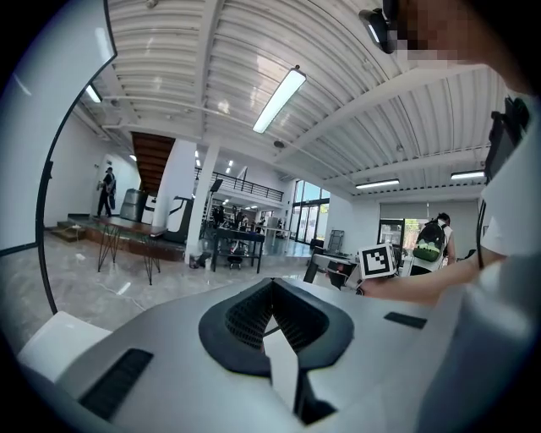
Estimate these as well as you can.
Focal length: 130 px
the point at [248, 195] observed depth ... 4.88m
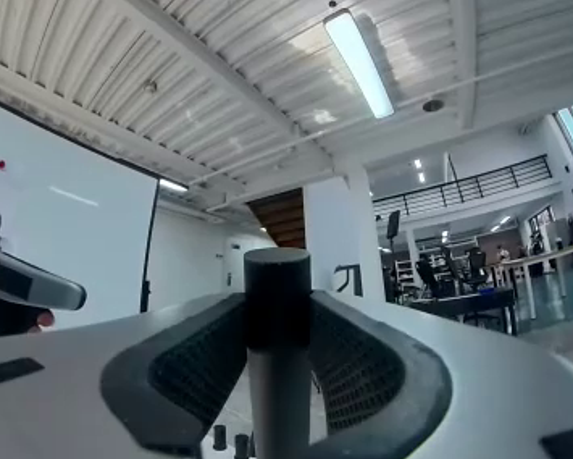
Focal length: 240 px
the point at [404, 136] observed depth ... 2.90m
